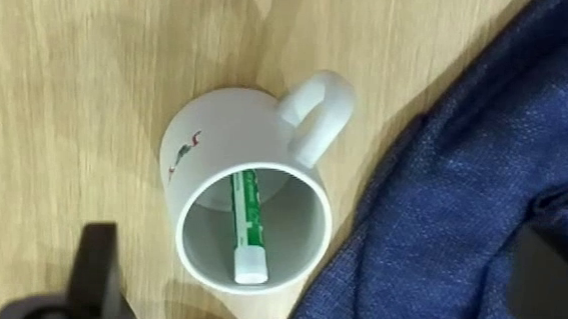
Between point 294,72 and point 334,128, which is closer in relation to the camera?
point 334,128

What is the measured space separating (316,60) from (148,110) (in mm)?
111

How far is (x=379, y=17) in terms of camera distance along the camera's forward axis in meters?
0.47

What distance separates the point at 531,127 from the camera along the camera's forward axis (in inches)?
19.48

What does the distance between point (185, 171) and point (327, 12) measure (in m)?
0.14

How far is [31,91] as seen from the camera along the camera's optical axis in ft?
1.46

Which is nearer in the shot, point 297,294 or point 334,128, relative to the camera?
point 334,128

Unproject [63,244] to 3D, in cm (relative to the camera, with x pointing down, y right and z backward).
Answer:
(5.9, -15.3, -49.4)

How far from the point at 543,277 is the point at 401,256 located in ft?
1.28

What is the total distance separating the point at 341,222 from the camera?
21.16 inches

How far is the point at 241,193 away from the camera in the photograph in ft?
1.36

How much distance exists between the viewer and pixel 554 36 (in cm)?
49.0

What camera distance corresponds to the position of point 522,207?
1.731ft

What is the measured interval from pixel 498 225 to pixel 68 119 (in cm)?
30.1

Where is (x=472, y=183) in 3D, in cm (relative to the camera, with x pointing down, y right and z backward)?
(1.6, 12.5, -52.0)

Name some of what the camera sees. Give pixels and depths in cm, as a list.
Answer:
- white mug (219, 129): 41.7 cm
- green marker (246, 209): 40.9 cm

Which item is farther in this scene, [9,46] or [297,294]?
[297,294]

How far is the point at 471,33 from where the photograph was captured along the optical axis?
0.49m
